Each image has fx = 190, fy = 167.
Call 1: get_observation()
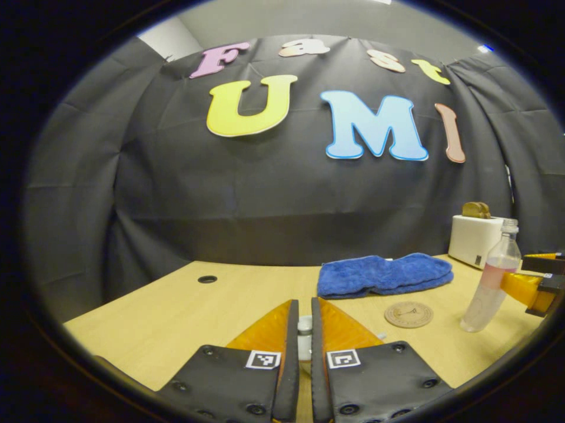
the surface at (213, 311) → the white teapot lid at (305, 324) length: 32 cm
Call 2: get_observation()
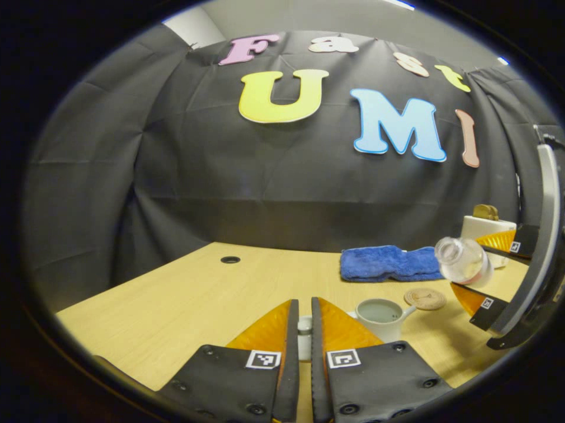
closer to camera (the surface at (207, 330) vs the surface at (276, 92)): The surface at (207, 330)
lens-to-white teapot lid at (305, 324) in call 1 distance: 9 cm
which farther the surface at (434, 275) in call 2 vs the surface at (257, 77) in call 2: The surface at (257, 77) in call 2
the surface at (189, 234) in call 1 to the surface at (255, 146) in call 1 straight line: 41 cm
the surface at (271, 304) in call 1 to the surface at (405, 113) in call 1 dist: 83 cm
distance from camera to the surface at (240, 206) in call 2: 63 cm
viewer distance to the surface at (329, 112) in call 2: 57 cm
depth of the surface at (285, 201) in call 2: 61 cm
